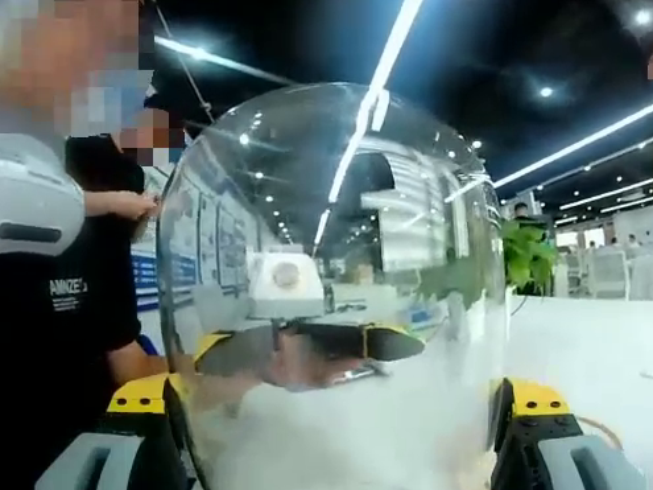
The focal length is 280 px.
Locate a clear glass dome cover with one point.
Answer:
[342, 186]

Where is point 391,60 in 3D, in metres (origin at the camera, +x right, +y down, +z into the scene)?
(0.515, -1.527, 1.891)

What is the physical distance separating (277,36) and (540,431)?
2.749m

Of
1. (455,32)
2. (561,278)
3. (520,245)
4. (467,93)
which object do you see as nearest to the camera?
(520,245)

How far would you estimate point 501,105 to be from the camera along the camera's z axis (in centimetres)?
252.9

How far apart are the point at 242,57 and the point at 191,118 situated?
1.021 m

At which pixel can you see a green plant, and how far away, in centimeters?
(533, 256), 46.2 centimeters

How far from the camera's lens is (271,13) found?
1691 millimetres

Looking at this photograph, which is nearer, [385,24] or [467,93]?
[385,24]

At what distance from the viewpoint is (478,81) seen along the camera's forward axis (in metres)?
2.284

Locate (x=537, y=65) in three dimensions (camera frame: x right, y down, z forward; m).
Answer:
(2.120, -1.846, 1.771)

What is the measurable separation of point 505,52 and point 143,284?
3.799 meters

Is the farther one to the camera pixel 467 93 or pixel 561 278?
pixel 561 278

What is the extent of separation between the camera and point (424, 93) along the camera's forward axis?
2662 millimetres

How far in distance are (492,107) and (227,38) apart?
9.810 ft

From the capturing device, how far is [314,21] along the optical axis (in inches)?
70.74

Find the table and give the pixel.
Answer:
[644,357]

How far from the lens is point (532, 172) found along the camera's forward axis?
146.02 inches

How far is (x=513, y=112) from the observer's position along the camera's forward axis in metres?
2.581

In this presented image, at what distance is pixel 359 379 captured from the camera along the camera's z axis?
0.237 feet
